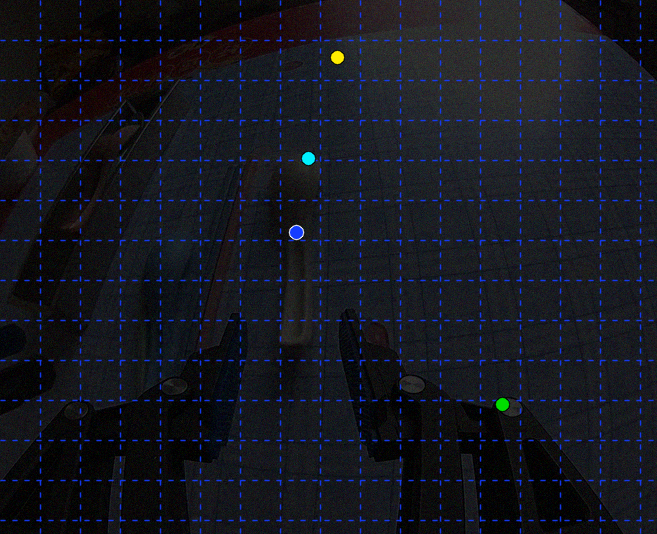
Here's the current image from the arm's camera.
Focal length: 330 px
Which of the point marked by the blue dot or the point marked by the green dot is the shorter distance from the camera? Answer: the point marked by the green dot
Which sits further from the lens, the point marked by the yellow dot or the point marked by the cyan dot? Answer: the point marked by the yellow dot
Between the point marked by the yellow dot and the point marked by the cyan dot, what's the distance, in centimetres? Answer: about 18.4 centimetres
